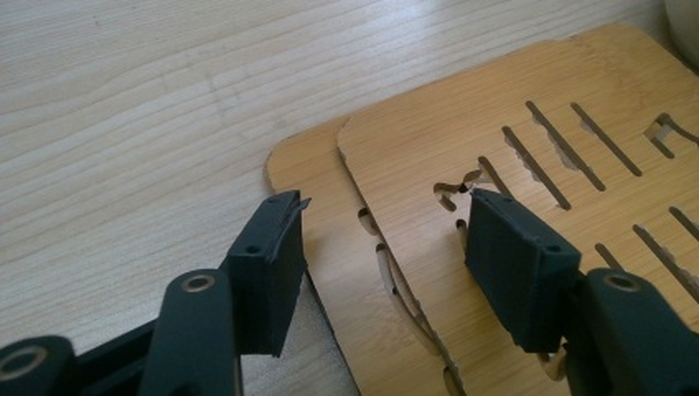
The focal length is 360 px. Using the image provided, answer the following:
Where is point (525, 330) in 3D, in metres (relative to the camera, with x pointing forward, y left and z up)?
(0.070, -0.034, -0.026)

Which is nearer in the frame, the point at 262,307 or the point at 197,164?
the point at 262,307

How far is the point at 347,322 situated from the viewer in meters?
0.105

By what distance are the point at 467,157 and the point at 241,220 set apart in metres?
0.084

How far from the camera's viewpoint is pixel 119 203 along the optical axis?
0.426ft

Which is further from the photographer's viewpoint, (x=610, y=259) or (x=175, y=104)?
(x=175, y=104)

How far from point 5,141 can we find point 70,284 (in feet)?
0.241

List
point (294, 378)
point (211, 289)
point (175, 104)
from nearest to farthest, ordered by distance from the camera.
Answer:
point (211, 289) → point (294, 378) → point (175, 104)

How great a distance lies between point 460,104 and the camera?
14.0cm

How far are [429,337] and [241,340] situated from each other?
2.25 inches

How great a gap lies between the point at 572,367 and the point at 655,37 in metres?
0.183

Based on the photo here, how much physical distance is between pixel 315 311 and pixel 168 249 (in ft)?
0.181

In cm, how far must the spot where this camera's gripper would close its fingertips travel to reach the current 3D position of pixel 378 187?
1.5

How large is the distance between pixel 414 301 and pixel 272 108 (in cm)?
9.5

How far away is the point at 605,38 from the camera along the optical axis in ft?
0.510

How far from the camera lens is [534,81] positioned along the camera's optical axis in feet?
0.475

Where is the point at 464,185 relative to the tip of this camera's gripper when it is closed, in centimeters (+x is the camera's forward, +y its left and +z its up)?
(1.1, -3.0, 1.2)

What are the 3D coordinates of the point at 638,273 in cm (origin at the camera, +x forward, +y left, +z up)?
(11.0, -9.0, -2.3)

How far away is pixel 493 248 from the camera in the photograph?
8.2 centimetres

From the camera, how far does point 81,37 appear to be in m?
0.168

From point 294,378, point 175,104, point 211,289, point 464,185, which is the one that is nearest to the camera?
point 211,289

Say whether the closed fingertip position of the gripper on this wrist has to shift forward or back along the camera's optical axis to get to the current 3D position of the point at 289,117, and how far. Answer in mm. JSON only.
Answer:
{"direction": "forward", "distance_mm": 33}

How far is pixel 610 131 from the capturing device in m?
0.132

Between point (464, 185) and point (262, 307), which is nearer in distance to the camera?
point (262, 307)

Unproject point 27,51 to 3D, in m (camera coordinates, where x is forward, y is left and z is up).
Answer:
(0.163, 0.148, 0.067)

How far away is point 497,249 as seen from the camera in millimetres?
80

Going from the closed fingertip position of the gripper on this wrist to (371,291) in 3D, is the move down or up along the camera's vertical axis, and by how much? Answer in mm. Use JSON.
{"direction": "down", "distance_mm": 21}
